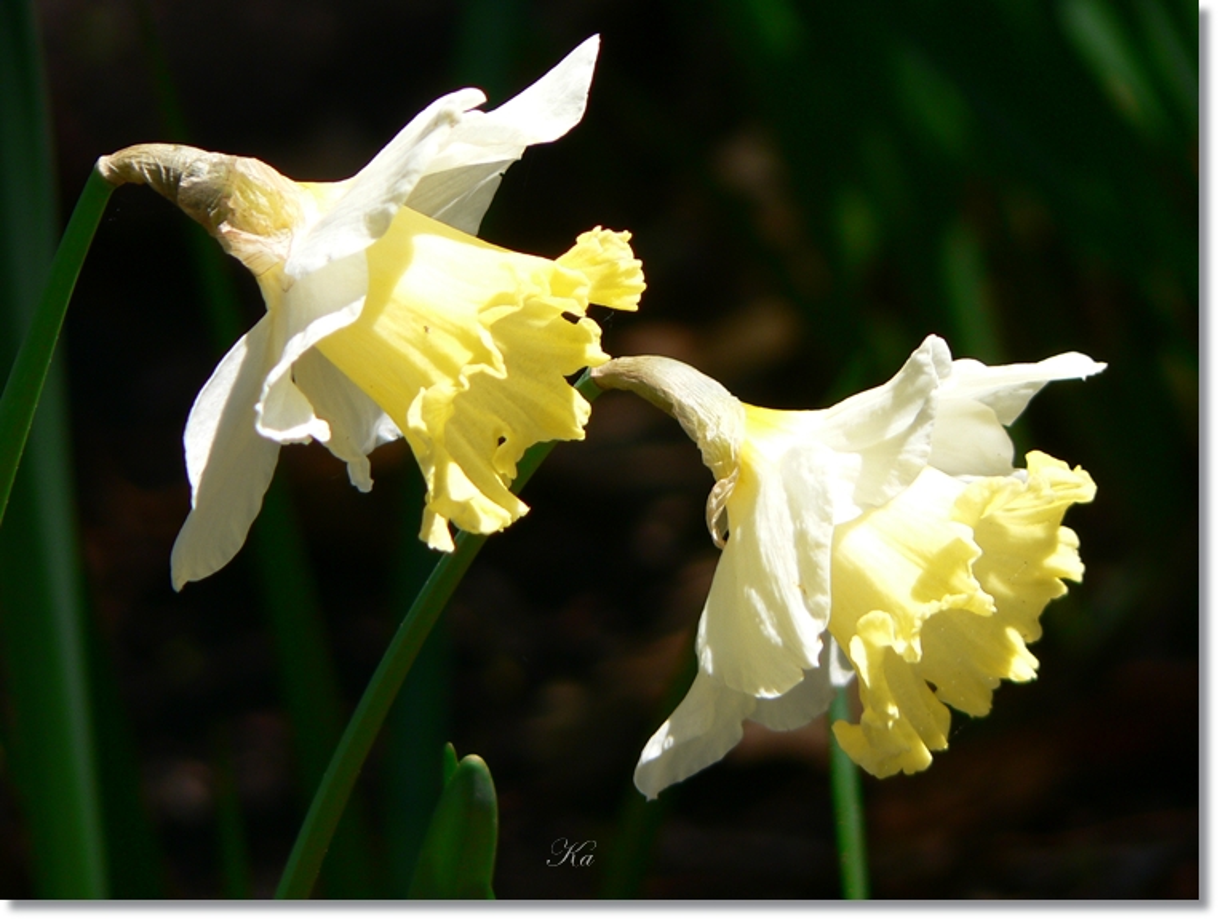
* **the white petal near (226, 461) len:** 37 mm.
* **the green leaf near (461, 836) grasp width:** 11 mm.
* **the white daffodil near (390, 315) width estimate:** 89 mm.
